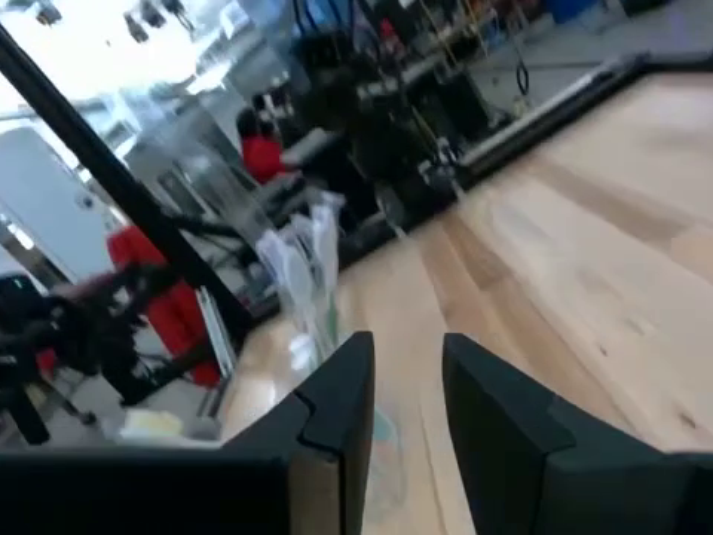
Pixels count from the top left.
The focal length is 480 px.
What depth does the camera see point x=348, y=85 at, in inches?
21.3in
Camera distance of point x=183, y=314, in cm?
176.9cm
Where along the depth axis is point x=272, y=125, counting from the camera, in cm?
59.3cm
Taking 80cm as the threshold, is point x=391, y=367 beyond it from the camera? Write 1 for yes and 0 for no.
0
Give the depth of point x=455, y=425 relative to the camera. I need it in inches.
3.7in
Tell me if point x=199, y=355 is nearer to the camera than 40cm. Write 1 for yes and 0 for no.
0
